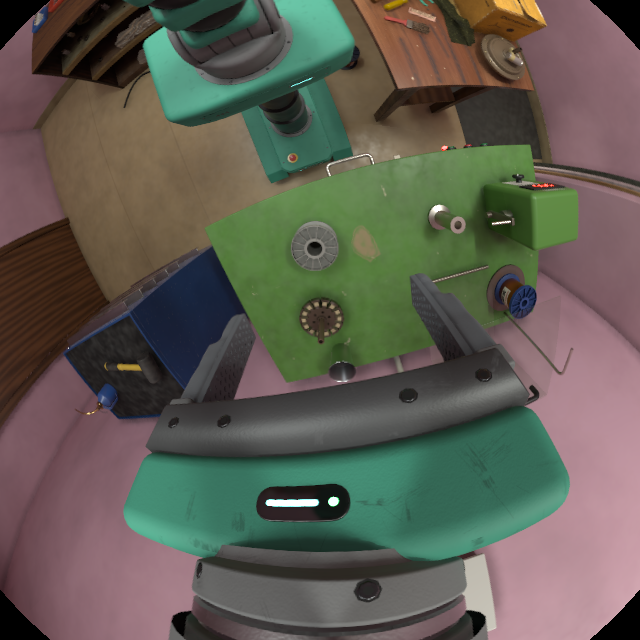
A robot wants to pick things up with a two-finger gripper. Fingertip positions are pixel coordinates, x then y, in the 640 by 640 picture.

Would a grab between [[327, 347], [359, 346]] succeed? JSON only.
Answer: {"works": false, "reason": "misses"}

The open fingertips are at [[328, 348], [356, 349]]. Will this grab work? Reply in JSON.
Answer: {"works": false, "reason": "slips"}

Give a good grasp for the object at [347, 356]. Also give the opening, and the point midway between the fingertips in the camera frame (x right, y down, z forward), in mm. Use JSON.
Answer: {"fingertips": [[327, 359], [355, 354]], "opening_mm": 76, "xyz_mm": [56, 98, 664]}

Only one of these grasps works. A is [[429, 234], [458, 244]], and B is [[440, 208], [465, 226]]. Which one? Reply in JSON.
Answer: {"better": "B", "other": "misses"}

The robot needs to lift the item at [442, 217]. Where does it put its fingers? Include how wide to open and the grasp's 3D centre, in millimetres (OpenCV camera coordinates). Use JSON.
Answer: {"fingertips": [[445, 233], [454, 210]], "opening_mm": 54, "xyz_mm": [275, -208, 456]}

